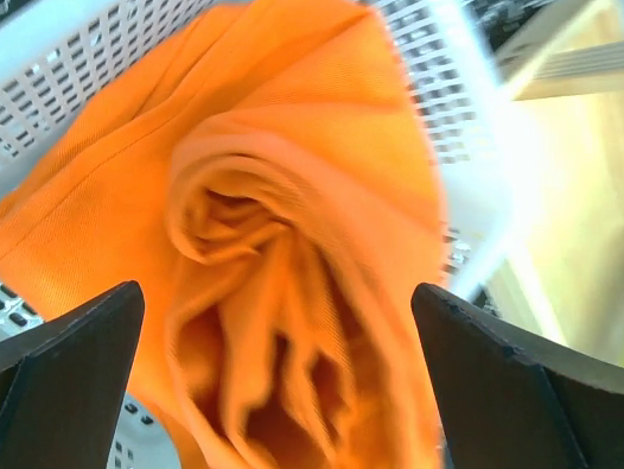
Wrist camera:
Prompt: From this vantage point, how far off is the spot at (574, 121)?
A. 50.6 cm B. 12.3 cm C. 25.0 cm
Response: A

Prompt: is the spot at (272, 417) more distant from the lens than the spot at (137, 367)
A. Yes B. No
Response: B

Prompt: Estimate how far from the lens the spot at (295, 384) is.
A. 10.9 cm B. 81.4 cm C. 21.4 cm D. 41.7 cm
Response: C

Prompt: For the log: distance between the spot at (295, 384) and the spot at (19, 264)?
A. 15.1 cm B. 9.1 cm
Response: A

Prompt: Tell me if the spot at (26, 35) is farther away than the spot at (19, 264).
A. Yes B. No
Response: B

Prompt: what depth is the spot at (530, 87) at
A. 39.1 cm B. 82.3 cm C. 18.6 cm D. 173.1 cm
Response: A

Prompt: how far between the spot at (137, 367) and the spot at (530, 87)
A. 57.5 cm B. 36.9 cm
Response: B

